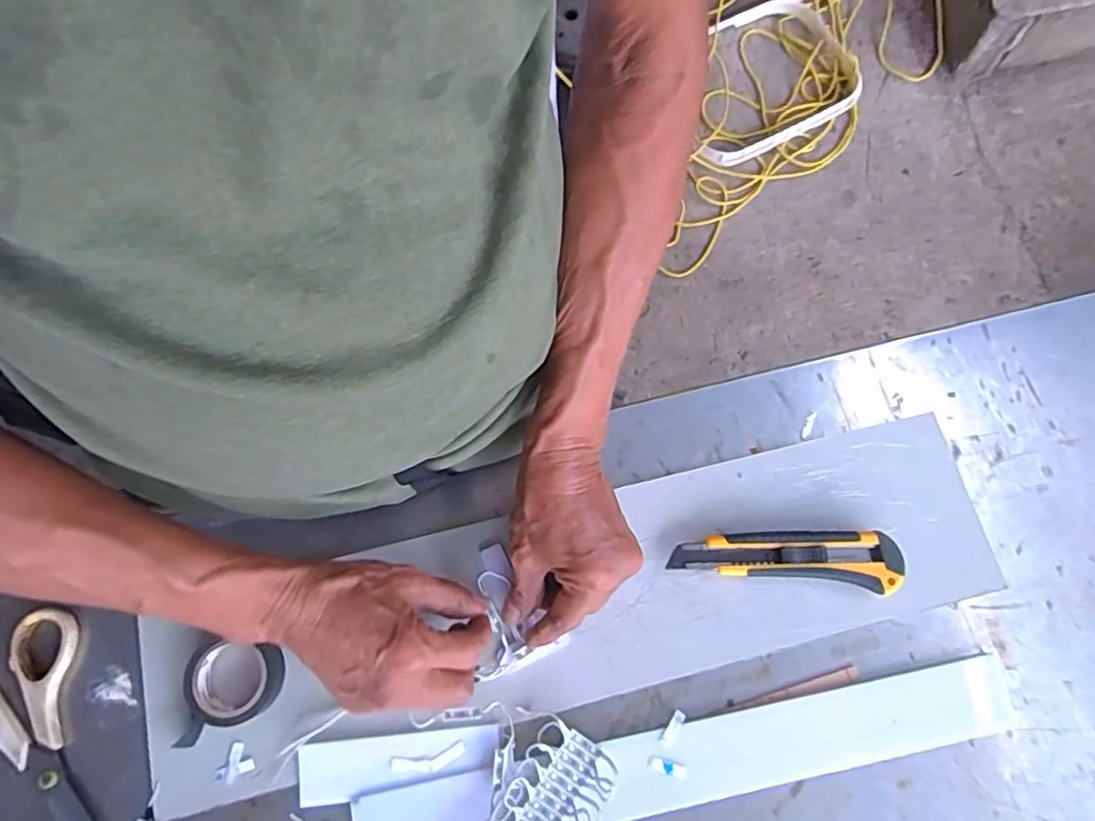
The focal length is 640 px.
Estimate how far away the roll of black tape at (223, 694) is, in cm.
42.9
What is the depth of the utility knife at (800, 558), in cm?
45.9
